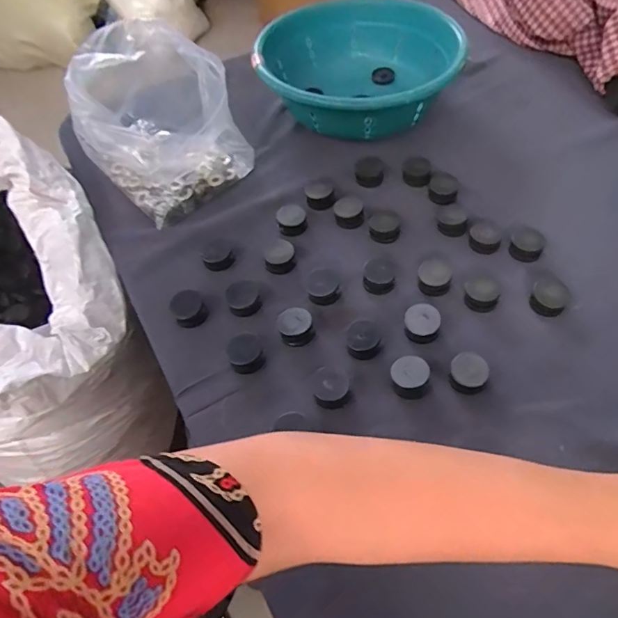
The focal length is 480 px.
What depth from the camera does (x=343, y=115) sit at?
1.892 ft

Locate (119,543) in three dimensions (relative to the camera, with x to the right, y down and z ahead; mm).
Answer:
(-77, 96, 199)

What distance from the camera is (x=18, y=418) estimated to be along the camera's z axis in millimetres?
517

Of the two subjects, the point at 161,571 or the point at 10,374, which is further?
the point at 10,374

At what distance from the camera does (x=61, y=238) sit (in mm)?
536

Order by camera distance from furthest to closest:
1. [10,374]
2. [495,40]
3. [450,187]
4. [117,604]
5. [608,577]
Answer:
1. [495,40]
2. [450,187]
3. [10,374]
4. [608,577]
5. [117,604]

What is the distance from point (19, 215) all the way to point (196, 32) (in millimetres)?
1833

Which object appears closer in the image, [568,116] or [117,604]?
[117,604]

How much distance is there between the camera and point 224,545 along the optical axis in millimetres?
226

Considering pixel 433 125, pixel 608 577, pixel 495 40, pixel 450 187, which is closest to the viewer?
pixel 608 577

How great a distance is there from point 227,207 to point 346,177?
149 mm

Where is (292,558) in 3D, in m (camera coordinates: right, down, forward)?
(-0.009, 0.140, 0.267)

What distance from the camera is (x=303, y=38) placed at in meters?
0.707

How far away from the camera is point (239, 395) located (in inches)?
17.17

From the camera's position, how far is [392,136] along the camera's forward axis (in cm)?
62.1

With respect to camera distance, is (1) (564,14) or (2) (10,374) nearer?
(2) (10,374)

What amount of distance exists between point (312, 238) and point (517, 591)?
375mm

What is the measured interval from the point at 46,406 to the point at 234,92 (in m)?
0.450

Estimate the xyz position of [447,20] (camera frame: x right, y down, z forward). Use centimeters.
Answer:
(18.0, -37.4, 62.2)

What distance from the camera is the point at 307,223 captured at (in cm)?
54.7

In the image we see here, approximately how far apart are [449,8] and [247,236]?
0.609 meters

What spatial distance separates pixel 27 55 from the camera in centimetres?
156.1

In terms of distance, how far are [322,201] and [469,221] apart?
165mm
